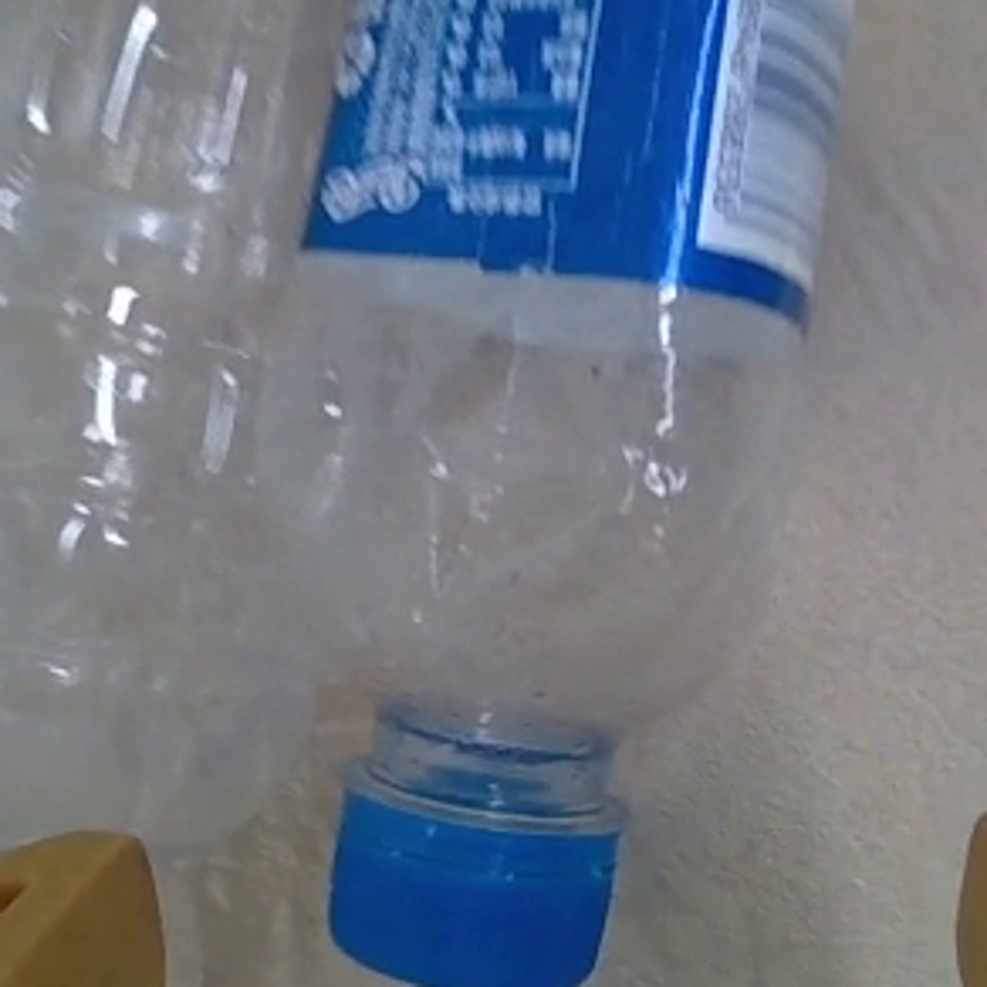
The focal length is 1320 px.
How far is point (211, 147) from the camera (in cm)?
14.7
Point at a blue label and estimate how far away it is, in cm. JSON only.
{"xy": [593, 59], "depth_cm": 12.3}
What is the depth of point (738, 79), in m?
0.122
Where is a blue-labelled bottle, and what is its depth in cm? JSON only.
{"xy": [532, 407], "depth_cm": 12.8}
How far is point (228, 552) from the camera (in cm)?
14.7
